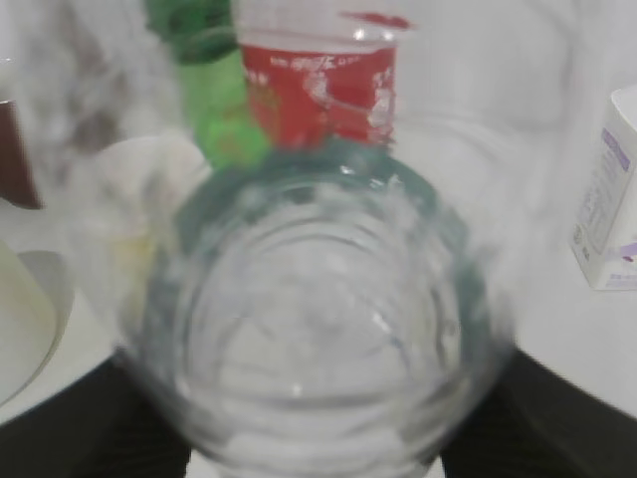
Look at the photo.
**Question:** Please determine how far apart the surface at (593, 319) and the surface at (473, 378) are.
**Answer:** About 20.5 centimeters.

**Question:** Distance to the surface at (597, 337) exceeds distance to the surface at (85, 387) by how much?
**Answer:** About 16.3 centimeters.

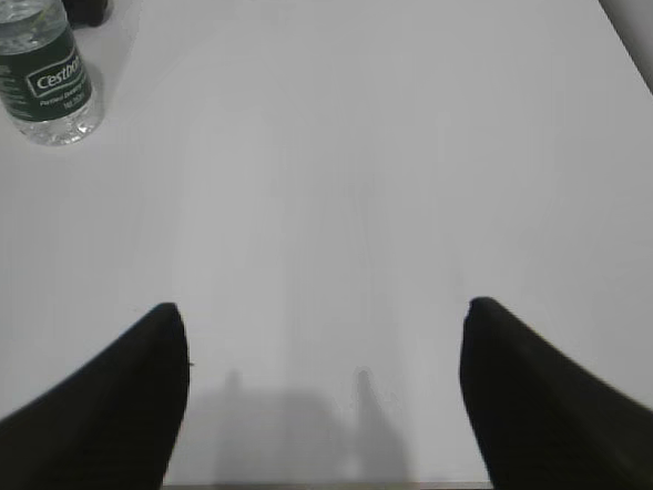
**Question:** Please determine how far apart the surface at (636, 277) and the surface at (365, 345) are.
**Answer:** About 17.4 centimeters.

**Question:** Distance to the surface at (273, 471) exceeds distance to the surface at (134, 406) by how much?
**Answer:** About 17.6 centimeters.

